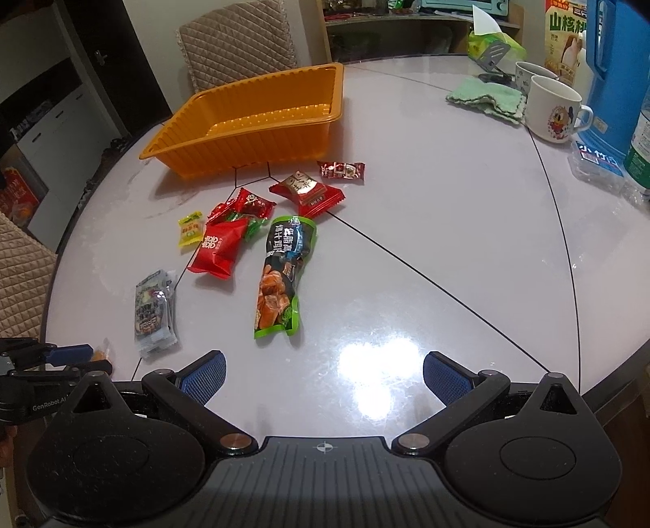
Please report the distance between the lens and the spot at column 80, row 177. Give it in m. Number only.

1.842

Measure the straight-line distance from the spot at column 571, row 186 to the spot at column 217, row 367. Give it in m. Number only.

0.423

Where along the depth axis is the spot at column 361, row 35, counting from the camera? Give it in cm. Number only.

109.4

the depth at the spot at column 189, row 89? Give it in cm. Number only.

116.3

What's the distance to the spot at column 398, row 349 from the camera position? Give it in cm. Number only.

21.9

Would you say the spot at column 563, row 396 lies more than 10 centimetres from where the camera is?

No

